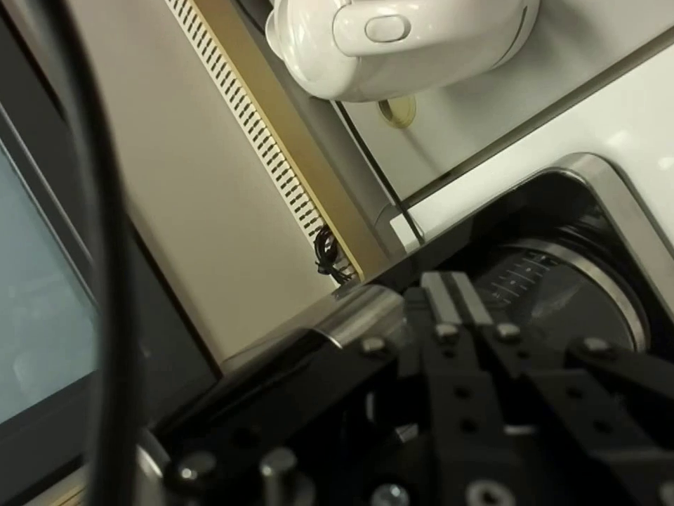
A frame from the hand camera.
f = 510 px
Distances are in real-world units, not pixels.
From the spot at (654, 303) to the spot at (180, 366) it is 50.1 centimetres.
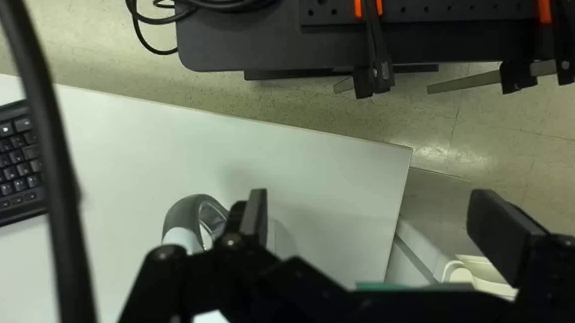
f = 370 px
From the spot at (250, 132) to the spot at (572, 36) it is 41.1 centimetres.
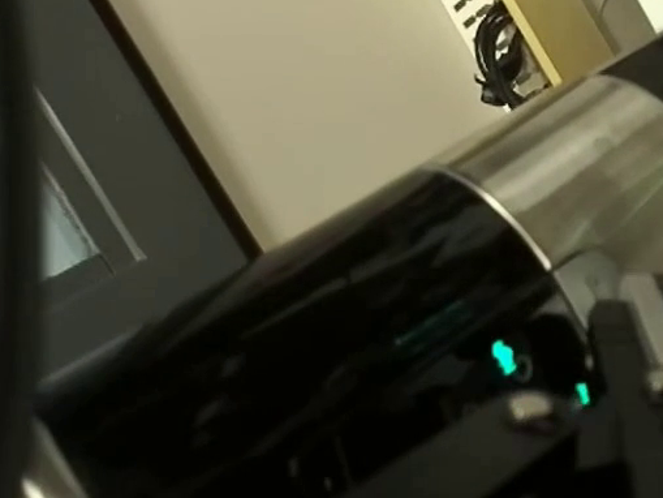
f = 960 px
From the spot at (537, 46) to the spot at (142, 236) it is 26.9 centimetres.
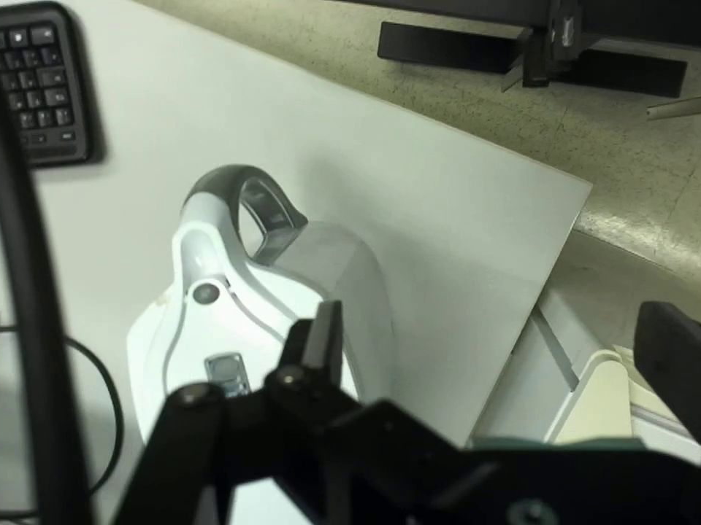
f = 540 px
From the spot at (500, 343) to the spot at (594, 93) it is 105.1 centimetres.
